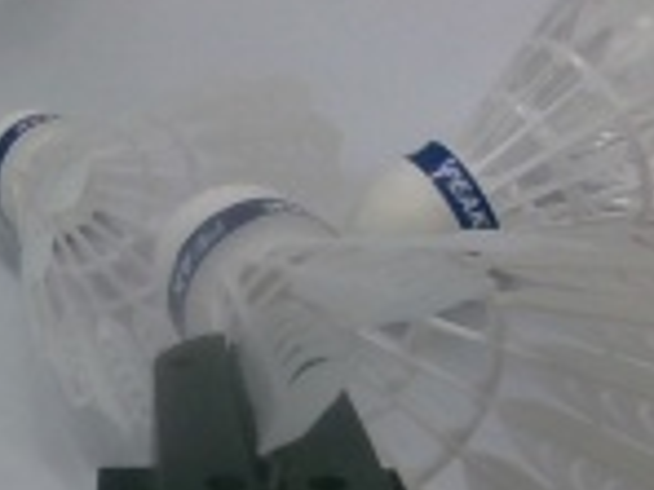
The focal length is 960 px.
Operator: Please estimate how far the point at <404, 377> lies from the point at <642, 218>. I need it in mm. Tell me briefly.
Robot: Straight-line distance, the point at <404, 377> to the point at <642, 218>: 83 mm.
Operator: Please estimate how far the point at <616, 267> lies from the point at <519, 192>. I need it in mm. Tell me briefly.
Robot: Straight-line distance, the point at <616, 267> to the point at <519, 192>: 68 mm.
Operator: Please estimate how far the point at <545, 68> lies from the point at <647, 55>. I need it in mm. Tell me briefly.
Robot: Straight-line distance, the point at <545, 68> to the point at <647, 55>: 16 mm.
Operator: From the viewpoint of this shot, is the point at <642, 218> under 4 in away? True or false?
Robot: False.
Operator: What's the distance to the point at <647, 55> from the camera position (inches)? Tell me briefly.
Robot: Along the camera's viewing axis, the point at <647, 55> is 6.8 in out.
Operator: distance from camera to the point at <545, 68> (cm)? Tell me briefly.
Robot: Measured from the camera, the point at <545, 68> is 18.1 cm away.
